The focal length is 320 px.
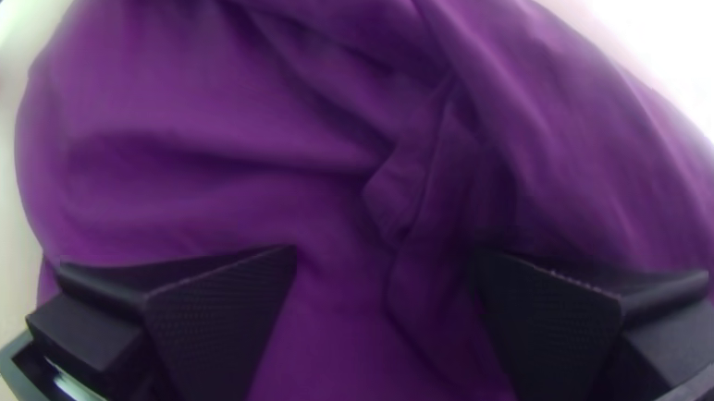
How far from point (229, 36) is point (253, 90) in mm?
30

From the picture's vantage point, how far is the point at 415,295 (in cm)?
10.5

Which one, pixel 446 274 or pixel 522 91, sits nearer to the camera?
pixel 522 91

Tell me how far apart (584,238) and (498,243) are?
31mm

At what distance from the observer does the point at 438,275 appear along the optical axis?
105 mm

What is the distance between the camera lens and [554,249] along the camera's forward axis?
0.253 ft

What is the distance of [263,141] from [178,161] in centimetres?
3.5

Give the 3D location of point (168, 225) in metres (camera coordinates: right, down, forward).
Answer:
(-0.071, 0.011, 0.104)

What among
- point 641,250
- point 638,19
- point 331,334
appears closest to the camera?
point 641,250

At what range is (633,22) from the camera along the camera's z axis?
0.173 meters

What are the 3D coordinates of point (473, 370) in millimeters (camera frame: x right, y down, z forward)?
(43, 67, 104)

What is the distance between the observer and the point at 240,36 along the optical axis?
4.46 inches

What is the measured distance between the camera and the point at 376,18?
99 mm

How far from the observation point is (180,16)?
11.2 cm

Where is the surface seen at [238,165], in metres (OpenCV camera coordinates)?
(-0.043, -0.012, 0.109)

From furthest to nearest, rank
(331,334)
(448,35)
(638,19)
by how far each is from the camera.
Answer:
(638,19)
(331,334)
(448,35)

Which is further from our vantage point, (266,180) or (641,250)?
(266,180)

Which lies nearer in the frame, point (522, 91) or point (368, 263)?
point (522, 91)

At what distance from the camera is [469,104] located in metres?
0.093

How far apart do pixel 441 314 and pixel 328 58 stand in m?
0.103

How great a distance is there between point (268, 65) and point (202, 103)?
3.0 cm

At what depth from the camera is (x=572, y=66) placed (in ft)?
0.239
